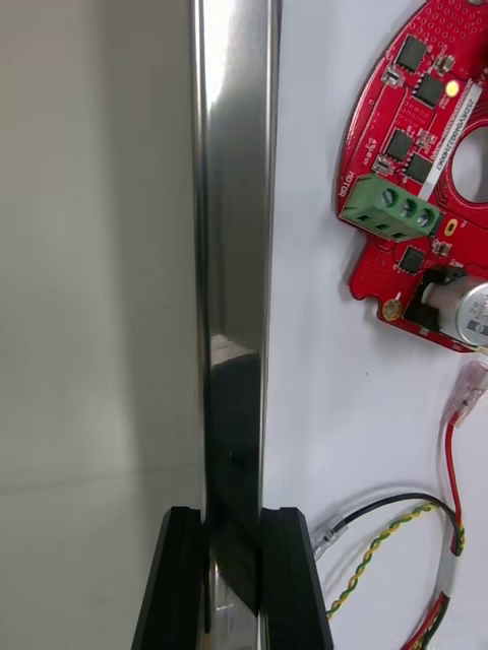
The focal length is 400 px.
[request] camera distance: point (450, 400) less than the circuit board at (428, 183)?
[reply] No
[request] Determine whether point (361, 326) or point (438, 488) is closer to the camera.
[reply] Point (361, 326)
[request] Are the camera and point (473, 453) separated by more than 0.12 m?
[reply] Yes
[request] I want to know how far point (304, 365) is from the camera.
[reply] 0.129 m
